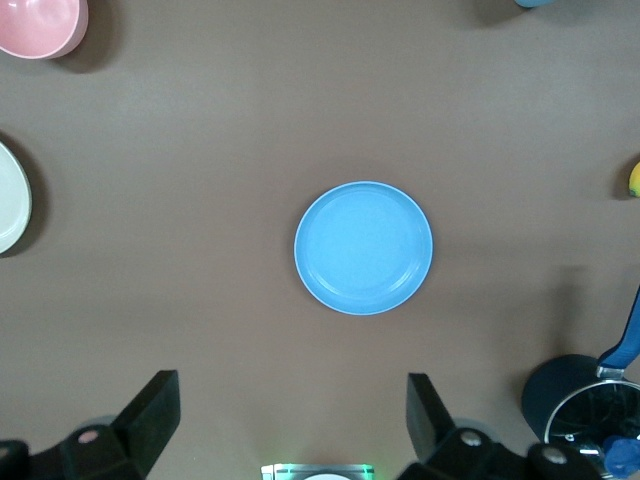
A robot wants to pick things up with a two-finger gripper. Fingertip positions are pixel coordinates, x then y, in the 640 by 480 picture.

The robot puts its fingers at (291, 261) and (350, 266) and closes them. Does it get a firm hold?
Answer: Yes

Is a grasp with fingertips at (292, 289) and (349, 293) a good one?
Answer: No

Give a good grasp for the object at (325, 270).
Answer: [[294, 274], [346, 254]]

